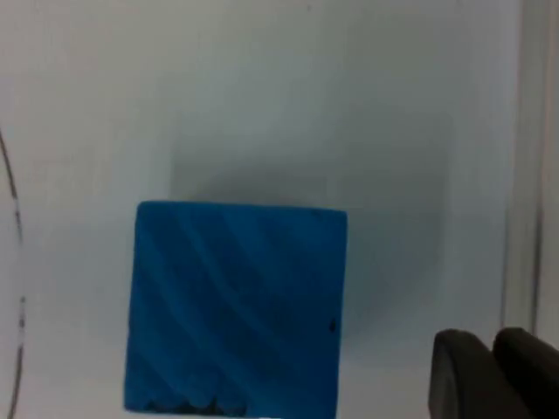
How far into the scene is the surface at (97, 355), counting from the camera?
approximately 0.173 m

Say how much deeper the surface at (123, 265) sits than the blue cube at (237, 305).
approximately 0.052 m

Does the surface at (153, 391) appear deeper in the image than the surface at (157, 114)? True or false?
false

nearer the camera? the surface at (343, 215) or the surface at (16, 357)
the surface at (343, 215)

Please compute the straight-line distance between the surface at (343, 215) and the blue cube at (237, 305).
approximately 0.032 m

